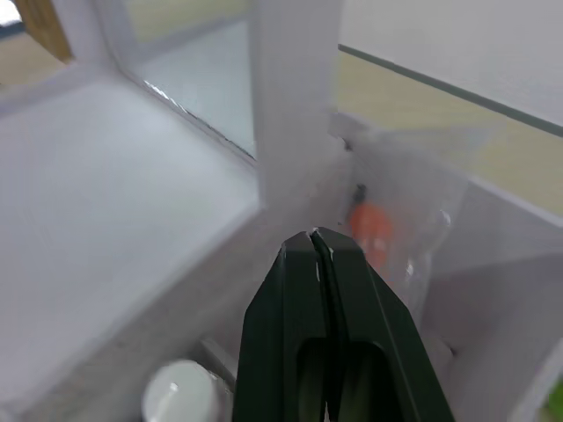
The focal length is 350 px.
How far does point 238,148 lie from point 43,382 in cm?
11.8

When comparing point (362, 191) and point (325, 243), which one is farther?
point (362, 191)

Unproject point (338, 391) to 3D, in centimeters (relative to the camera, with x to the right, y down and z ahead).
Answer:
(1.0, 3.3, 6.2)

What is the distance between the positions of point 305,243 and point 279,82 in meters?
0.057

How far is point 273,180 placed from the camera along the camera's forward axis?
14.2 cm

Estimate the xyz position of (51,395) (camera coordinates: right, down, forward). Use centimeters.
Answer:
(-7.4, 6.0, 10.9)

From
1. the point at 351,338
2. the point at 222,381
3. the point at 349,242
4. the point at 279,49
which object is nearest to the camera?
the point at 351,338

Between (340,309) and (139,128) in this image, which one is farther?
(139,128)

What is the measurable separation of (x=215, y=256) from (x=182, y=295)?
0.065 ft

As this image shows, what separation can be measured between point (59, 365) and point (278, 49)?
124mm

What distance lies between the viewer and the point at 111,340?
0.120 m

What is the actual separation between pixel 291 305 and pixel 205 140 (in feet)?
0.477

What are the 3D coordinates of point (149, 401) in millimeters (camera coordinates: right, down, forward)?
(-44, 64, 114)

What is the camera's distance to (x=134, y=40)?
20.8 cm

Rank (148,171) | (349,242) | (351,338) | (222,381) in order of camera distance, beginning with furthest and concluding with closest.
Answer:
1. (148,171)
2. (222,381)
3. (349,242)
4. (351,338)

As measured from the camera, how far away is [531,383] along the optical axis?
0.103m

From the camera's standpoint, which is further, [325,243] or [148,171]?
[148,171]

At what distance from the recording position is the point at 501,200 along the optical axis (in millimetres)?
140

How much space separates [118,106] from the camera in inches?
8.56

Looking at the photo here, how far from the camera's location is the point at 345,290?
0.215 feet

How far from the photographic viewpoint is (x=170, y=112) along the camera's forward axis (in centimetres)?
20.9

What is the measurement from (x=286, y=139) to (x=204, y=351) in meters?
0.103

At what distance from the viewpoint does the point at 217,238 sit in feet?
0.470
